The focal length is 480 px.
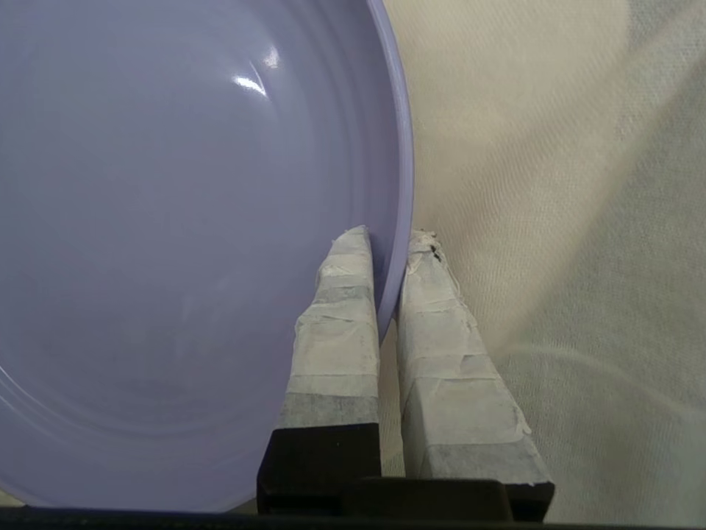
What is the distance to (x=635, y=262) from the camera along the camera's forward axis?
0.130 meters

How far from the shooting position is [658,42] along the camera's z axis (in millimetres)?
120

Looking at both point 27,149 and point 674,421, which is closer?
point 674,421

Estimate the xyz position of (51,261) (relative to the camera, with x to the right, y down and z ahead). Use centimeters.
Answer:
(-11.8, -0.1, 18.3)

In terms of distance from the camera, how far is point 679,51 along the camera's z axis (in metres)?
0.118

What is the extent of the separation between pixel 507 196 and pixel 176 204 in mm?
114

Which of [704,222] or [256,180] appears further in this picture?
[256,180]

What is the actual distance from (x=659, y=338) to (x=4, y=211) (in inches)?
8.97

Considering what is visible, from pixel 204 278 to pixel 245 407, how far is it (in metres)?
0.048

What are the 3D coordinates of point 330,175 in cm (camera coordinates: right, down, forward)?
(-0.7, -2.8, 15.1)

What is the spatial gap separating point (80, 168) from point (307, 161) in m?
0.089

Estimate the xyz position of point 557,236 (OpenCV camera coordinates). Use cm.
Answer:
(5.7, -0.8, 13.5)

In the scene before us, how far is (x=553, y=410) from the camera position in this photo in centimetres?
15.1

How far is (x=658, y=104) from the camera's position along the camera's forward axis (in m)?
0.121

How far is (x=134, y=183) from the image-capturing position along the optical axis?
17.3 centimetres

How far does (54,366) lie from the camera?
0.185 meters

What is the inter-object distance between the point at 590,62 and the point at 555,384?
93 millimetres

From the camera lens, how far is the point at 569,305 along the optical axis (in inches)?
5.46

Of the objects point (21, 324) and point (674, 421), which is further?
point (21, 324)

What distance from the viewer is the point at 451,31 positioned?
0.450ft

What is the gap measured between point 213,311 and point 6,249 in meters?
0.088
